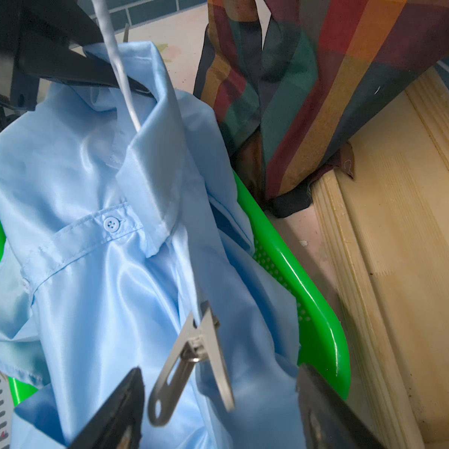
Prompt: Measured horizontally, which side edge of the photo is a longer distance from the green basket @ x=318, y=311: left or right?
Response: left

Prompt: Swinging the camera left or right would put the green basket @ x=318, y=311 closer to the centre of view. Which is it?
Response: right

